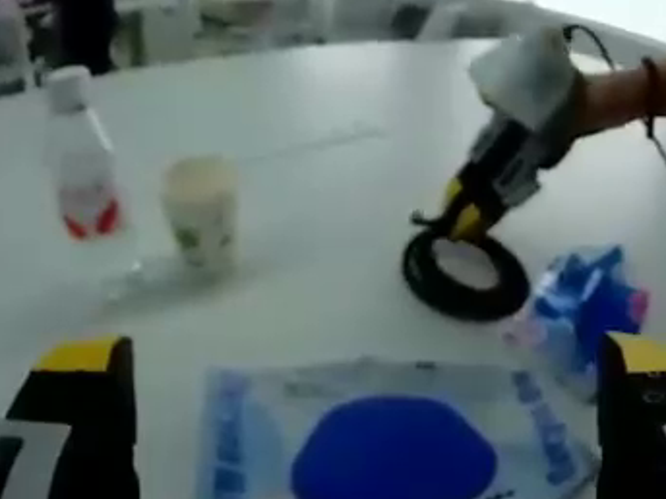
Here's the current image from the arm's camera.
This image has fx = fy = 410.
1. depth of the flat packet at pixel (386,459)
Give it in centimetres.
21 cm.
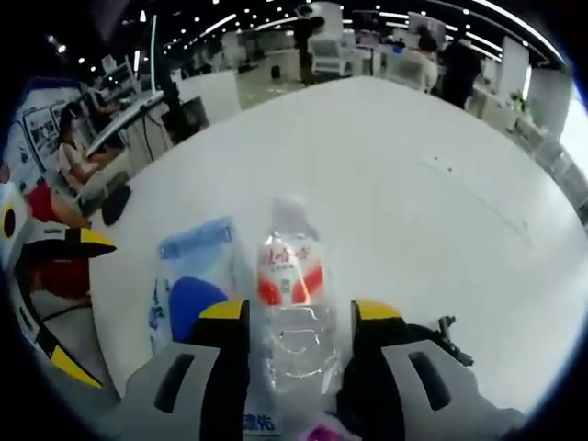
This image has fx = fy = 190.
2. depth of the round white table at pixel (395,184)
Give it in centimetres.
24 cm.
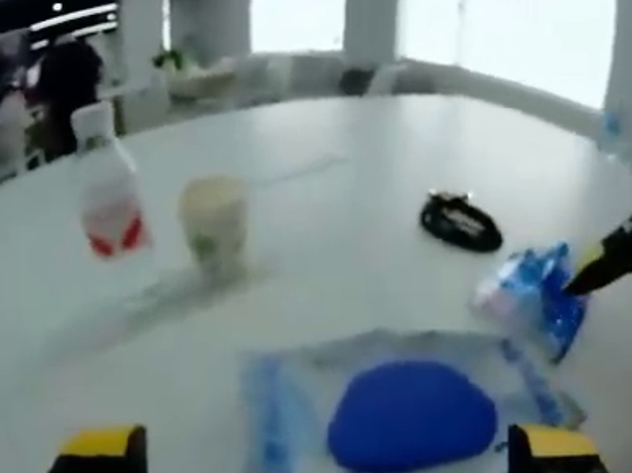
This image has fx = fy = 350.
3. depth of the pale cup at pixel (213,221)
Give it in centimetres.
27 cm.
